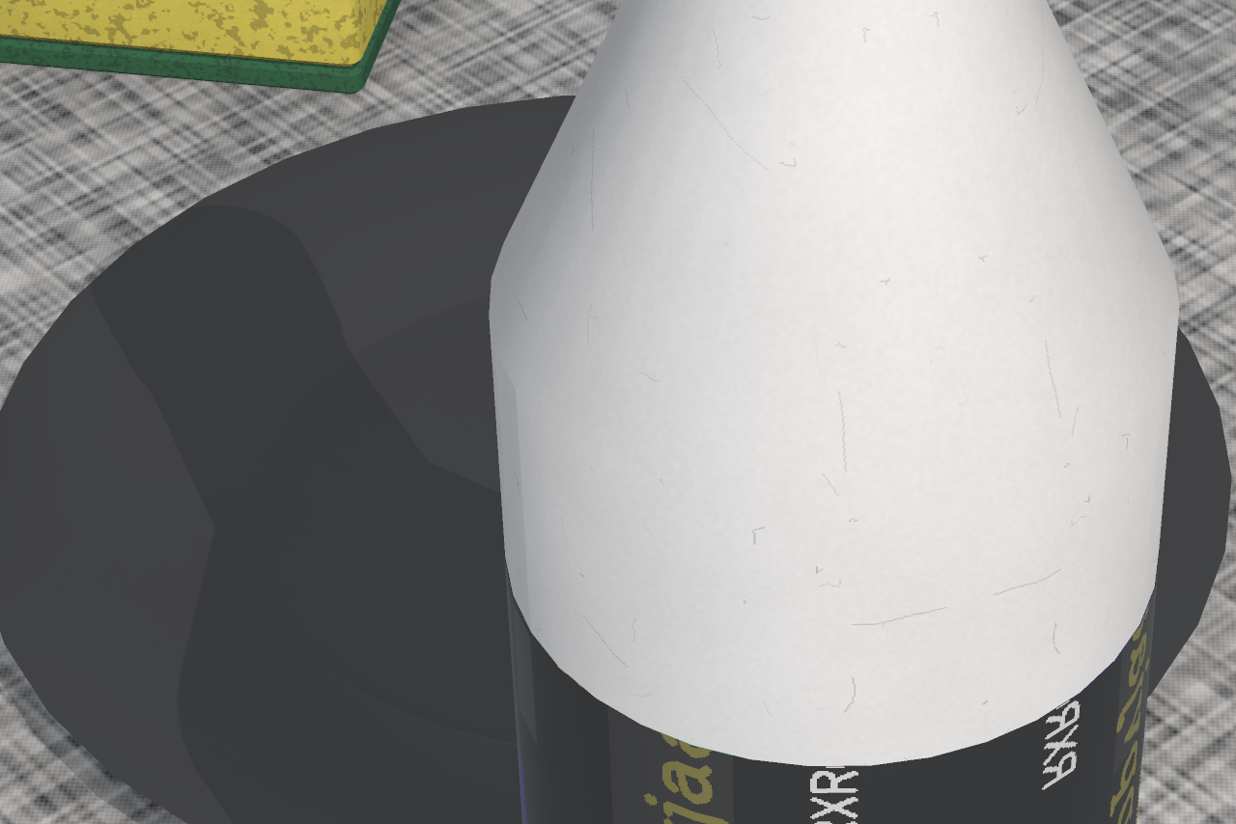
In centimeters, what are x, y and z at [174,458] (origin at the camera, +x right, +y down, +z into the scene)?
(-7.9, 0.8, 66.7)

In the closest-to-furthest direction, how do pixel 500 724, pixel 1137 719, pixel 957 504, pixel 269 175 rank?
pixel 957 504
pixel 1137 719
pixel 500 724
pixel 269 175

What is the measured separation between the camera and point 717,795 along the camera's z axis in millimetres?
414

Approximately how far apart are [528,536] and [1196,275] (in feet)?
1.067

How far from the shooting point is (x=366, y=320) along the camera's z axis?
70.2 centimetres

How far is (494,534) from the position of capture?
0.657 meters

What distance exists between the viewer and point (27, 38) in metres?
0.776

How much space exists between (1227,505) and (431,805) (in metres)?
0.149

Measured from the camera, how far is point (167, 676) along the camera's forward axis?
62.1 centimetres

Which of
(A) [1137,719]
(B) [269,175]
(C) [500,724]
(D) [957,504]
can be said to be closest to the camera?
(D) [957,504]

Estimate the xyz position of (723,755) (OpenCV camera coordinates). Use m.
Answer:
(0.012, 0.038, 0.409)

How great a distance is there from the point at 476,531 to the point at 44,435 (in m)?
0.080

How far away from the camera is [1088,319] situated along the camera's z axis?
1.277ft

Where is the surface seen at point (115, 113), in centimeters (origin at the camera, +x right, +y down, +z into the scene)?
(-10.3, -6.1, 76.6)

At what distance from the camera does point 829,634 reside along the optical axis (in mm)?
394

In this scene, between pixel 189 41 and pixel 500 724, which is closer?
pixel 500 724

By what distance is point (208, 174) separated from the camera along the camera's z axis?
74.9 centimetres

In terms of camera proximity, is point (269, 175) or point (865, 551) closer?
point (865, 551)

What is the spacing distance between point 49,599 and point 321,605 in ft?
0.152

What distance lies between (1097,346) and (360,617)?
0.272 meters

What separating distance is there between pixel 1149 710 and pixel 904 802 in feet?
0.723

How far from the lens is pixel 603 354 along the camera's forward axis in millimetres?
390

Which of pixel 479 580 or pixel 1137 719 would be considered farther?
pixel 479 580
